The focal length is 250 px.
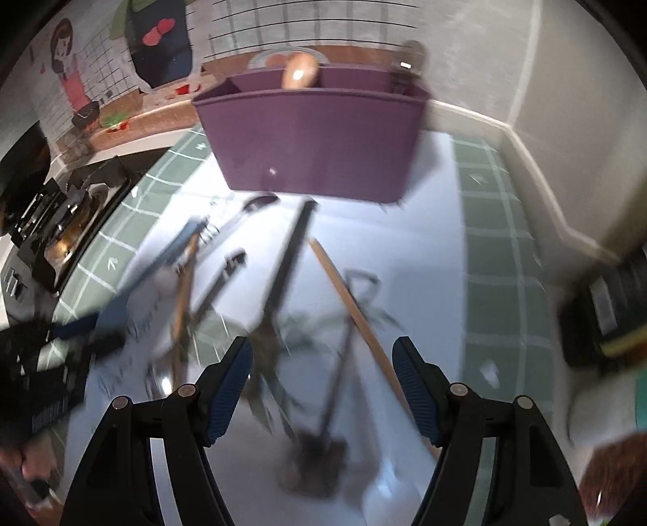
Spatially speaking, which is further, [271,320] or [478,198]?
[478,198]

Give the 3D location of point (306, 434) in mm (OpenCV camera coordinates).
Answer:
(-9, 94, 125)

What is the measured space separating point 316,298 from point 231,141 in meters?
0.148

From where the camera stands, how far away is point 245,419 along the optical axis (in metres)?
0.129

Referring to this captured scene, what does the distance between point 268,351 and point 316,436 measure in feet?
0.204

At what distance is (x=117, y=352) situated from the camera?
0.485 ft

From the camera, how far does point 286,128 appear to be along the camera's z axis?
0.528ft

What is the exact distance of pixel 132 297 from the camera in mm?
176

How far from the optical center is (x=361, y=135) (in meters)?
0.157

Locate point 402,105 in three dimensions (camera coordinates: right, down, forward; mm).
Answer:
(52, -110, 129)

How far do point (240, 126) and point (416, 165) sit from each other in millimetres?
183

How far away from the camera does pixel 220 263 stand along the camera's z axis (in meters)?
0.190

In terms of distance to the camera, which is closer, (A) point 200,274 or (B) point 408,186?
(A) point 200,274

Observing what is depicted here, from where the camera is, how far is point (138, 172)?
0.279 m

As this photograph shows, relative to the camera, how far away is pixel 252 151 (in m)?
0.185

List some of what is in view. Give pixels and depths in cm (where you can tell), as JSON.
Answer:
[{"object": "dark bottle", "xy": [607, 308]}, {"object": "black-handled spoon", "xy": [283, 291], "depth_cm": 17.4}, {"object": "white spoon", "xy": [384, 490]}, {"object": "chopstick", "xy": [356, 320], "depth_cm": 16.1}, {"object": "wooden spoon", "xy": [299, 71], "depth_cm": 16.5}, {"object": "shovel", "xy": [324, 437], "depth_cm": 12.3}]

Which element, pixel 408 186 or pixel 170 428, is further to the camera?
pixel 408 186

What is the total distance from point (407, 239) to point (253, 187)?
5.87 inches
